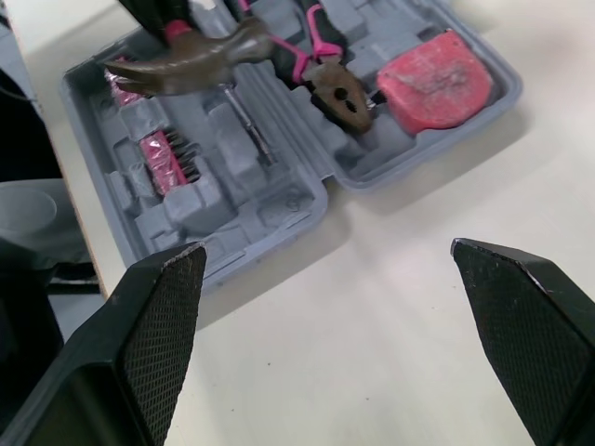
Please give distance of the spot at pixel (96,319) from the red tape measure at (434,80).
20.9 centimeters
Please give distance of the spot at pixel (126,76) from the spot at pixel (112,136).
10.4 centimeters
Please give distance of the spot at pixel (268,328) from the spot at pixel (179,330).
12.0 centimeters
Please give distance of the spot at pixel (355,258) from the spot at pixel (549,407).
13.6 centimeters
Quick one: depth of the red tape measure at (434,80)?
20.8 centimeters
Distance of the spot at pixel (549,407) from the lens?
6.5 centimeters
